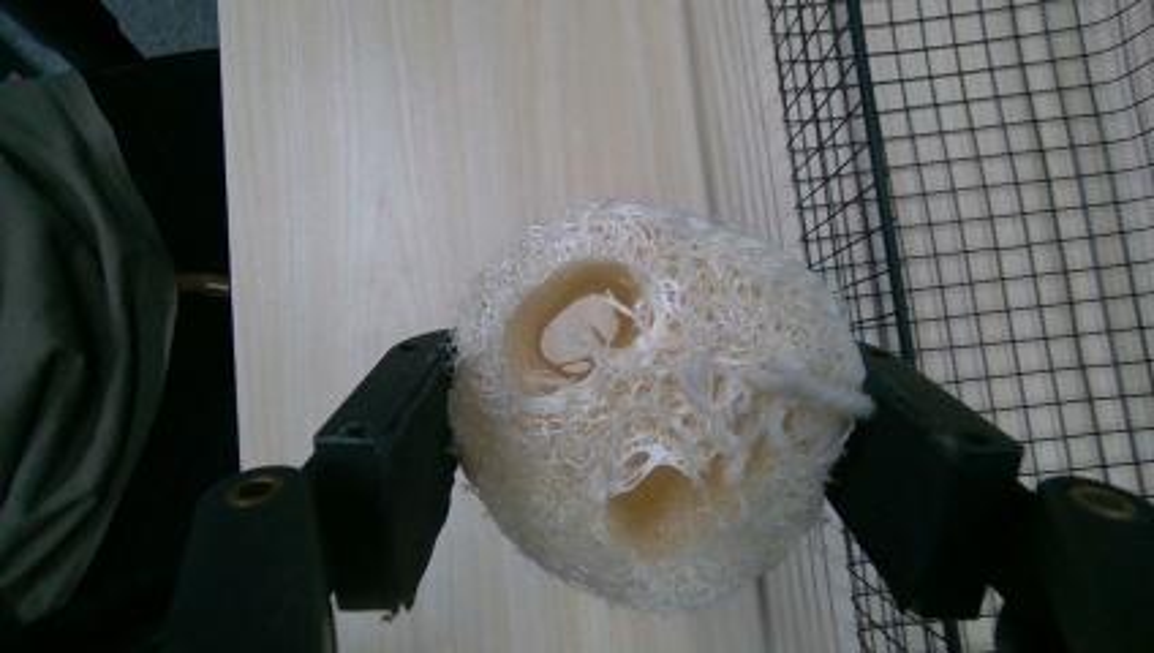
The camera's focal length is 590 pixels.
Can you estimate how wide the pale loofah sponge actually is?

approx. 6 cm

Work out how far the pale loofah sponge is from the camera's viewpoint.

approx. 8 cm

